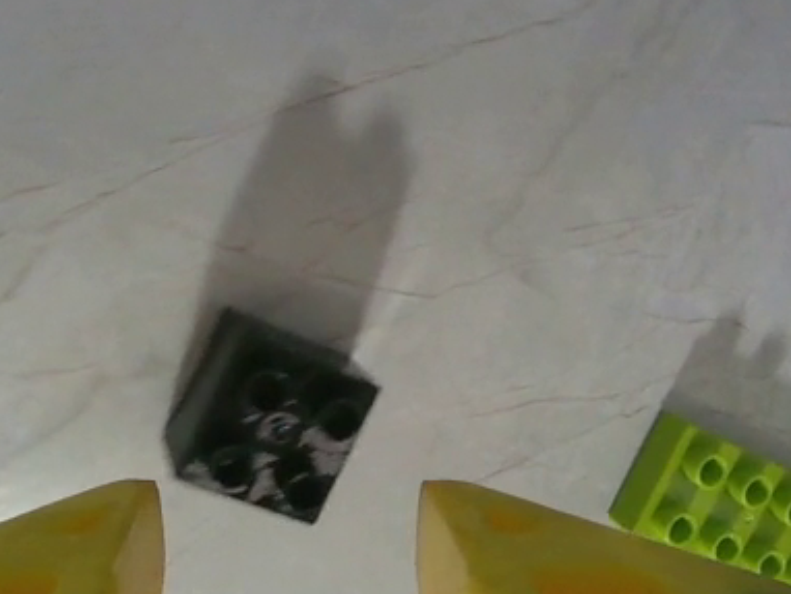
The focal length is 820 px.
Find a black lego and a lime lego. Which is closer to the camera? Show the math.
Black lego: pixel (270, 441), depth ≈ 15.7 cm
Lime lego: pixel (734, 495), depth ≈ 20.1 cm
Compare the depths: 15.7 < 20.1
Closer: black lego
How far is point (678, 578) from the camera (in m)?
0.067
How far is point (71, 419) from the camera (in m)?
0.167
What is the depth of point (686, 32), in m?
0.189
